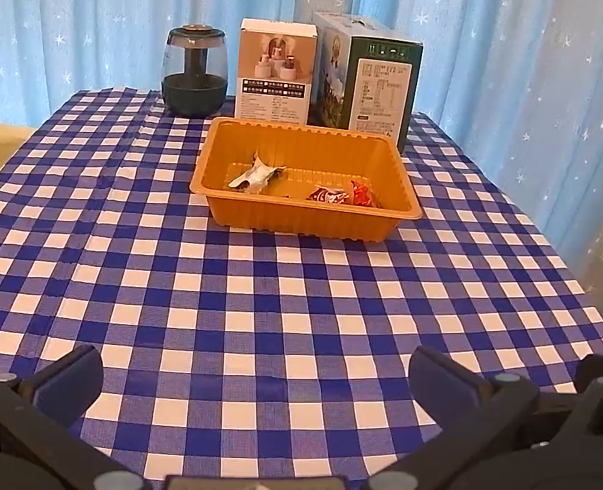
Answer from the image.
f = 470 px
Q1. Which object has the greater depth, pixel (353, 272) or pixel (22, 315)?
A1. pixel (353, 272)

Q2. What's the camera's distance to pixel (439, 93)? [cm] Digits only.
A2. 103.7

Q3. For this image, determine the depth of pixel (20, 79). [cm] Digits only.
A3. 119.1

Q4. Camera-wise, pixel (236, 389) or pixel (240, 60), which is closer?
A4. pixel (236, 389)

